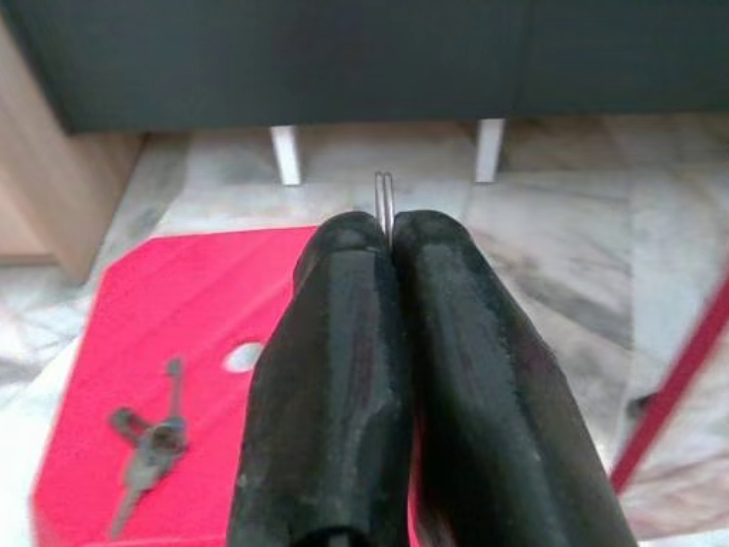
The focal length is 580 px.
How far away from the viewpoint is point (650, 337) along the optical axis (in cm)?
90.1

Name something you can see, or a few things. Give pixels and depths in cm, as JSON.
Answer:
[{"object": "keys", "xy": [147, 443], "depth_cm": 37.2}]

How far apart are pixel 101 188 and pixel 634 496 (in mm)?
1027

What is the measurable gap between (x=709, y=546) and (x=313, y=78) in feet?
2.739

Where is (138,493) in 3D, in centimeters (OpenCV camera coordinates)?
(-13.9, 13.5, 35.4)

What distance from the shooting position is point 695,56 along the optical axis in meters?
0.866

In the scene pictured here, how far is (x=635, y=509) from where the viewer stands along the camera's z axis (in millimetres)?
441

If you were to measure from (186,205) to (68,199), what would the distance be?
0.232 m

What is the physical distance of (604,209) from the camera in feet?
3.525

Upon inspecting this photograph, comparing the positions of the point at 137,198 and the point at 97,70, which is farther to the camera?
the point at 137,198

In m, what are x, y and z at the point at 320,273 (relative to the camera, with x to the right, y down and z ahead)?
(-0.006, 0.000, 0.072)

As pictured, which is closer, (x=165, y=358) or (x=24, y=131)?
(x=165, y=358)

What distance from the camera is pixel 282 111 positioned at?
941mm

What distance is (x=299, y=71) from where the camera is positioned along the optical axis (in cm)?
88.9

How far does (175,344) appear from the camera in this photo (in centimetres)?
42.1

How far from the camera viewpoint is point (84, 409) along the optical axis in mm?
396

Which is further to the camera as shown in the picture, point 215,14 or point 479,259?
point 215,14

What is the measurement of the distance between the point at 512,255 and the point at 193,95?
60.5cm
